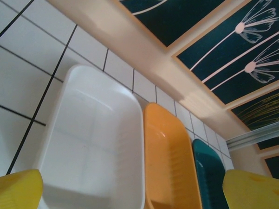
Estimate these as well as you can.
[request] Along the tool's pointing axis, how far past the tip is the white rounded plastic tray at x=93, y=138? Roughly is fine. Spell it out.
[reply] twenty-one centimetres
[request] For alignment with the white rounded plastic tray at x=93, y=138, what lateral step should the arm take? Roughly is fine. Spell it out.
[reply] seven centimetres left
